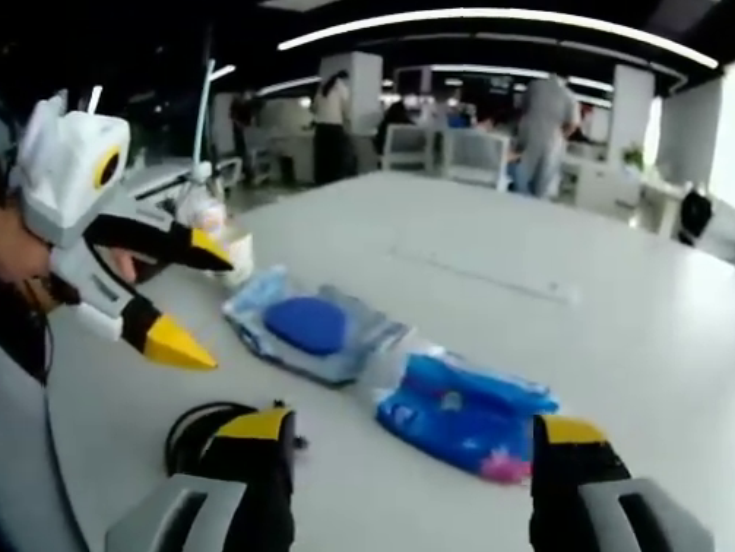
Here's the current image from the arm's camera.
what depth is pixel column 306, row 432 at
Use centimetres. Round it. 23
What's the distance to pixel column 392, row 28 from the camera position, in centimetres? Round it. 415
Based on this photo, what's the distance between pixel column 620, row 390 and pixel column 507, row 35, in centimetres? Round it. 542
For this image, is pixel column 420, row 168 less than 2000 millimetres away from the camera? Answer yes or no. No
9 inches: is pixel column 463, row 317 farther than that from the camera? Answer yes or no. Yes
